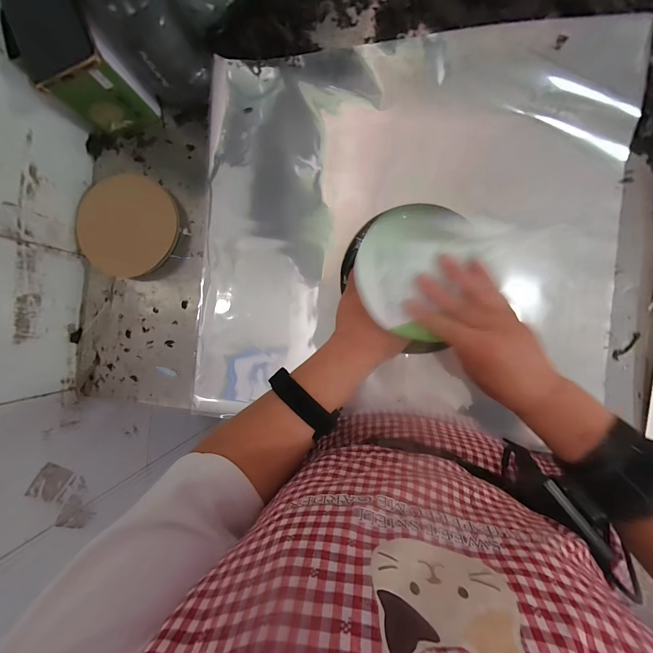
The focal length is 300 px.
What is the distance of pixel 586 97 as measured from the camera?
0.357 meters

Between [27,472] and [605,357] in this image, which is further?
[27,472]

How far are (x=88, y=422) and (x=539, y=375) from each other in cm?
63.0

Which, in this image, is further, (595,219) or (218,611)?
(595,219)

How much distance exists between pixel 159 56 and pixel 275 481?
487 millimetres

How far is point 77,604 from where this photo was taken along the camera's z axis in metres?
0.167

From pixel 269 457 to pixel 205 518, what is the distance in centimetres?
6.0

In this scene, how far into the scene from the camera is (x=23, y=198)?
0.371 meters

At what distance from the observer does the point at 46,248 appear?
0.405 meters

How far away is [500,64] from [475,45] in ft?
0.125

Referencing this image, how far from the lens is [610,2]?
33.9 centimetres

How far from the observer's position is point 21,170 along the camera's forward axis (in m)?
0.365

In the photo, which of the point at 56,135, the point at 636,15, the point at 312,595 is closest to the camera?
the point at 312,595

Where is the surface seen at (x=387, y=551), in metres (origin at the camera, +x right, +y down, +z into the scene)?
(0.033, 0.121, 0.164)

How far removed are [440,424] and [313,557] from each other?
0.805 feet

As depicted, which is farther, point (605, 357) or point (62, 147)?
point (62, 147)

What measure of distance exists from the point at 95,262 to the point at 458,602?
550 millimetres

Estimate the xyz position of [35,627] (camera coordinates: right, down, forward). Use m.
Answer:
(-0.157, 0.163, 0.165)

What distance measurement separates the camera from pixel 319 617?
131 millimetres

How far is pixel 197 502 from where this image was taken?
0.724 ft

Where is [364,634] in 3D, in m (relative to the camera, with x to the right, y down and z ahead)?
(0.016, 0.129, 0.127)

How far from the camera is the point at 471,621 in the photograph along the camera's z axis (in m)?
0.133

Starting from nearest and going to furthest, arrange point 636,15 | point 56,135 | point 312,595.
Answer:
point 312,595 < point 636,15 < point 56,135
